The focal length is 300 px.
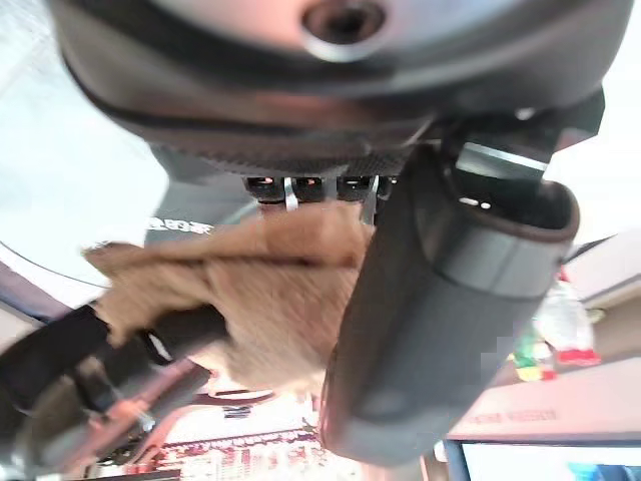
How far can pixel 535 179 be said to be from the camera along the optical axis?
5.7cm

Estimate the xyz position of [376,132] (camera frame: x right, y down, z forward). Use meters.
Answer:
(0.008, -0.024, 0.061)

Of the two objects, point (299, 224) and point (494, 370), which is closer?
point (494, 370)

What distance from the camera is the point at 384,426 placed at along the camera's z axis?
0.297 feet

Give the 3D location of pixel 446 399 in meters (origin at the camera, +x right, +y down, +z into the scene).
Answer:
(0.029, 0.038, 0.080)

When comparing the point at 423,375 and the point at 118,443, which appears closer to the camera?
the point at 423,375

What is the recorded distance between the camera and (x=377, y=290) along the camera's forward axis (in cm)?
7.5

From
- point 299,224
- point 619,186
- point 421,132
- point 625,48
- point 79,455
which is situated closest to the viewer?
point 421,132

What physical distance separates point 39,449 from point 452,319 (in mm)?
247

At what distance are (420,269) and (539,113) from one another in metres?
0.034

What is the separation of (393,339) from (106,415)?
196mm

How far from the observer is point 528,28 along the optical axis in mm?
39

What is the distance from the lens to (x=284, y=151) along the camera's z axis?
6.7 centimetres

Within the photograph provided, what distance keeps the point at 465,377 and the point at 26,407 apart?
9.99 inches

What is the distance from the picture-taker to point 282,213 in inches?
4.97

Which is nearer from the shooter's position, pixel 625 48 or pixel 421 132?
pixel 421 132

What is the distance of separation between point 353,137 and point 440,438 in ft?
0.302

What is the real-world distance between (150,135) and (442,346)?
0.248 ft

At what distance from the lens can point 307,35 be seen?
1.75 inches

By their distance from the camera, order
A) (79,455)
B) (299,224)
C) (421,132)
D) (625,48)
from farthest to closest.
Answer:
(625,48), (79,455), (299,224), (421,132)

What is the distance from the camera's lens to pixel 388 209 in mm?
70

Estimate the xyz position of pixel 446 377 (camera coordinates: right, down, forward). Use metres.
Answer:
(0.027, 0.030, 0.075)

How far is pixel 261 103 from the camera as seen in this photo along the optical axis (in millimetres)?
54
